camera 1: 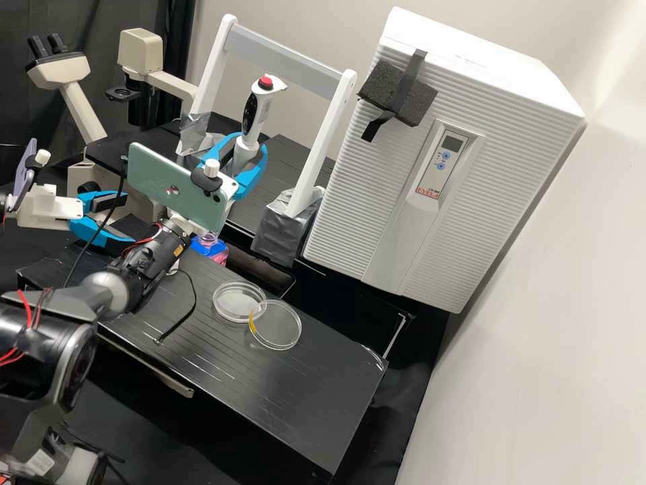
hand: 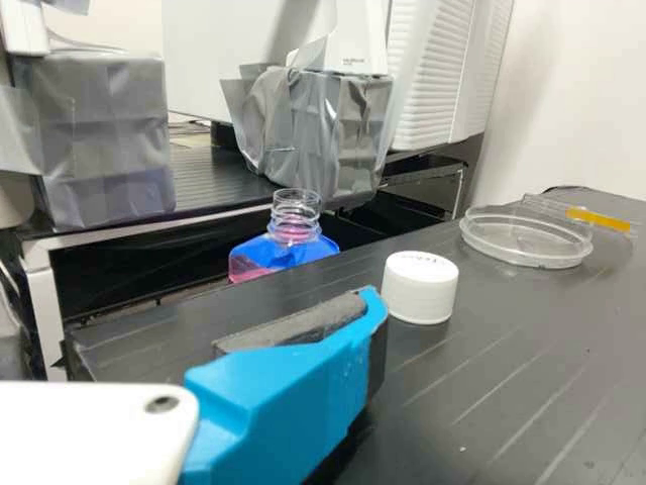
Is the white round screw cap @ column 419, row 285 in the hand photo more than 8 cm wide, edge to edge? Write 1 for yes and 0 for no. 0
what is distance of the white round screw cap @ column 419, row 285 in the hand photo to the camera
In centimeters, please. Looks like 22.4 cm.
